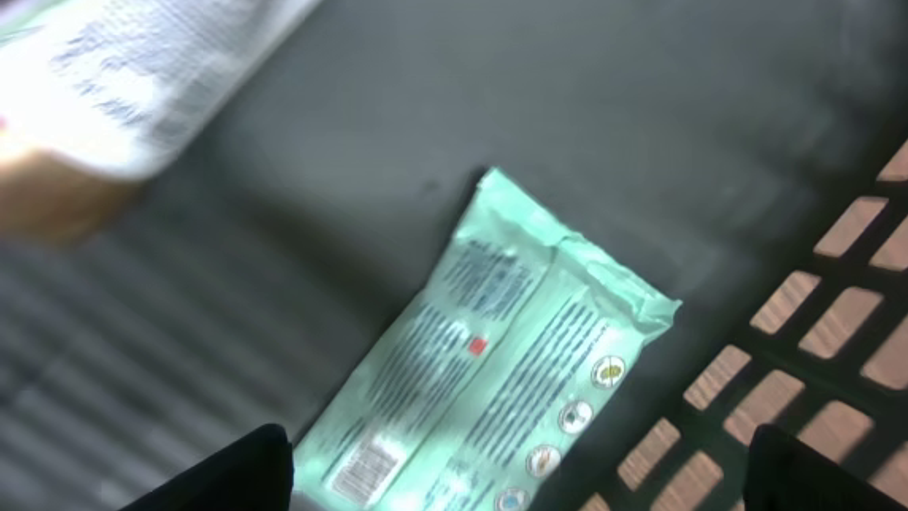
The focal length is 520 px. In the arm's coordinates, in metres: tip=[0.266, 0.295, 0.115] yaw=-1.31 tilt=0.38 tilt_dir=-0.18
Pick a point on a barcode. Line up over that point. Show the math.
Barcode: pixel (365, 475)
Going straight down, the gripper lands at: (467, 341)
Error right in the picture ≈ -0.036 m
Error up in the picture ≈ -0.048 m
Picture right, in the arm's axes = (cos(yaw), sin(yaw)) = (cos(-1.31), sin(-1.31)) = (0.258, -0.966)
Picture up, in the arm's axes = (-sin(yaw), cos(yaw)) = (0.966, 0.258)
Move = error right * picture right + error up * picture up = -0.036 * (0.258, -0.966) + (-0.048) * (0.966, 0.258) = (-0.056, 0.022) m
New position = tip + move = (0.266, 0.295) + (-0.056, 0.022) = (0.210, 0.317) m
Length of the move = sqrt((-0.056)^2 + 0.022^2) = 0.060 m
Lined up to begin with (within 0.02 m)? 0.060 >= 0.02, so no
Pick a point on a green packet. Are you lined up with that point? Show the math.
Green packet: pixel (473, 394)
Going straight down, the gripper lands at: (467, 341)
Error right in the picture ≈ 0.002 m
Error up in the picture ≈ -0.019 m
Picture right, in the arm's axes = (cos(yaw), sin(yaw)) = (cos(-1.31), sin(-1.31)) = (0.258, -0.966)
Picture up, in the arm's axes = (-sin(yaw), cos(yaw)) = (0.966, 0.258)
Move = error right * picture right + error up * picture up = 0.002 * (0.258, -0.966) + (-0.019) * (0.966, 0.258) = (-0.018, -0.007) m
New position = tip + move = (0.266, 0.295) + (-0.018, -0.007) = (0.248, 0.288) m
Length of the move = sqrt((-0.018)^2 + (-0.007)^2) = 0.019 m
Lined up (within 0.02 m)? 0.019 < 0.02, so yes
